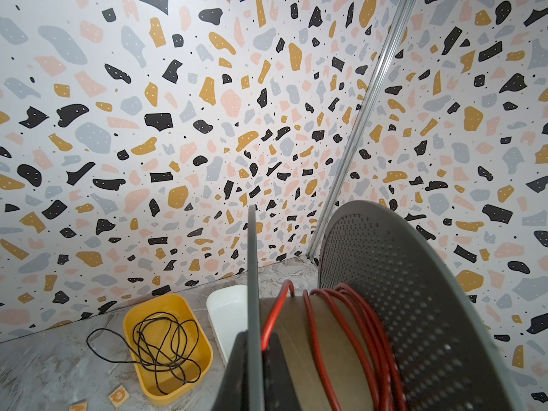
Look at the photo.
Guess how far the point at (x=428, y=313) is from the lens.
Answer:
about 81 mm
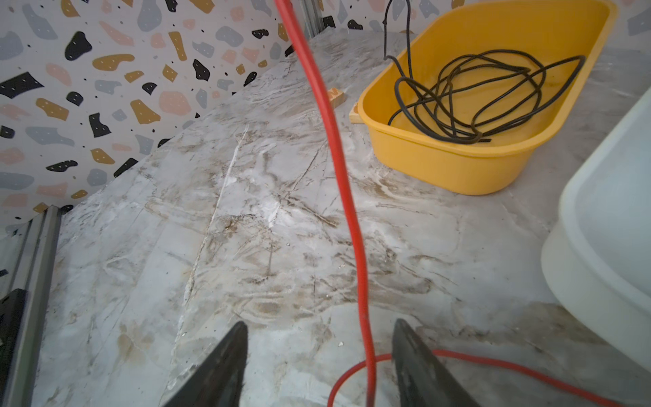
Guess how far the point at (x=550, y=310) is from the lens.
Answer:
about 152 mm
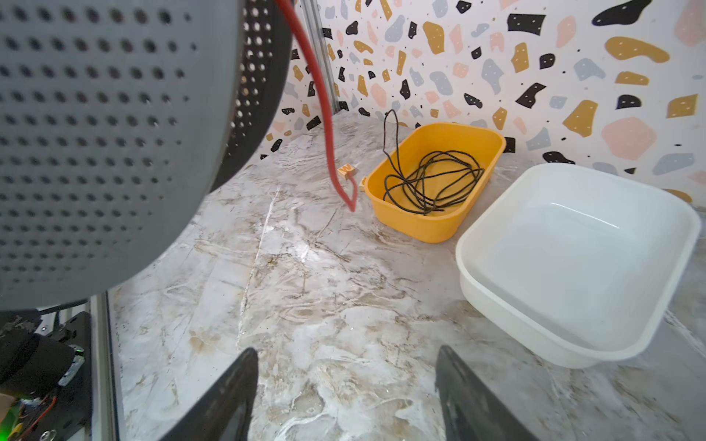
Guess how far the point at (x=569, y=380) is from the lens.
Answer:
about 242 mm
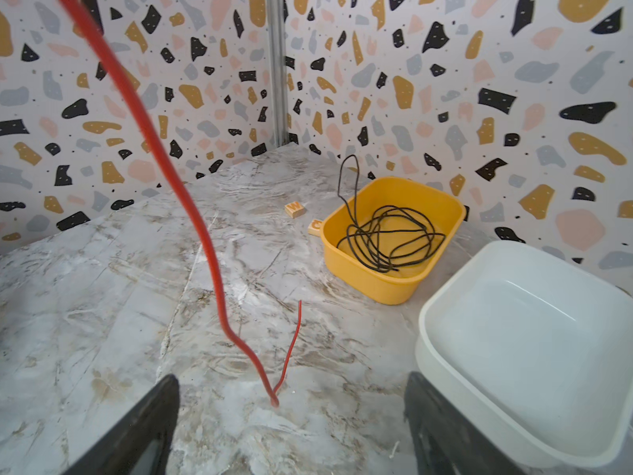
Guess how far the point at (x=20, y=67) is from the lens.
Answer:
about 404 mm
